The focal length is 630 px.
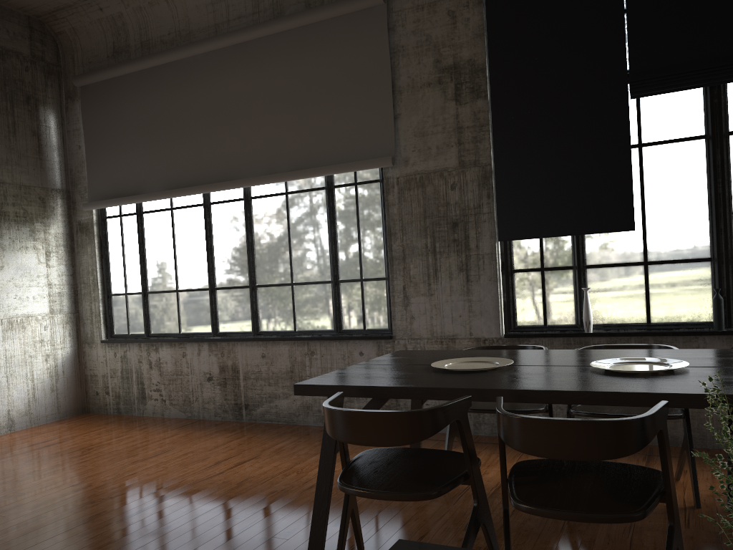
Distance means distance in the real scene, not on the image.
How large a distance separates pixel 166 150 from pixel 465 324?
4305mm

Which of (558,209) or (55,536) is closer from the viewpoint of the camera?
(55,536)

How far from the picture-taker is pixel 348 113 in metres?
6.67

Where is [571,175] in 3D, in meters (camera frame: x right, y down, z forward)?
(1.86, -1.09, 5.77)

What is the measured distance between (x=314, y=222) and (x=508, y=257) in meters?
2.22

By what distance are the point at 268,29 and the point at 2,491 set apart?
5.22 metres

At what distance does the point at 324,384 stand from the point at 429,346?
2858 mm

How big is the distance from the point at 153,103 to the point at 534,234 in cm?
495

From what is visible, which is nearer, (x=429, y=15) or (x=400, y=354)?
(x=400, y=354)

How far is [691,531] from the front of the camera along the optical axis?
3.76 meters

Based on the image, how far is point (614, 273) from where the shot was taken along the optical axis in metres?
5.73

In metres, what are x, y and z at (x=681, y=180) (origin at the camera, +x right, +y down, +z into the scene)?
(2.70, -0.98, 5.45)

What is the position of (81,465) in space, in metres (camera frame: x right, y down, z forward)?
(-2.70, 1.61, 6.01)

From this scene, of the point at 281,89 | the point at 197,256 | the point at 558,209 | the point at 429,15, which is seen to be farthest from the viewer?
the point at 197,256

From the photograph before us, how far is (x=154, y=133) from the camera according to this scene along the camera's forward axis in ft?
25.8

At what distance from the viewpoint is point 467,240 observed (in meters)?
6.21

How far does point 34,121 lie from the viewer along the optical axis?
818 cm

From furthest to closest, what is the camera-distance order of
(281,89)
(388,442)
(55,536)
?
1. (281,89)
2. (55,536)
3. (388,442)

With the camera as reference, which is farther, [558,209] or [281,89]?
[281,89]

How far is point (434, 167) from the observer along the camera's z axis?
6322 mm

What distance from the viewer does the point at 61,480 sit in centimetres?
556

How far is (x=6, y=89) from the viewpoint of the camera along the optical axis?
25.8 ft

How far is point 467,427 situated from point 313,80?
484cm
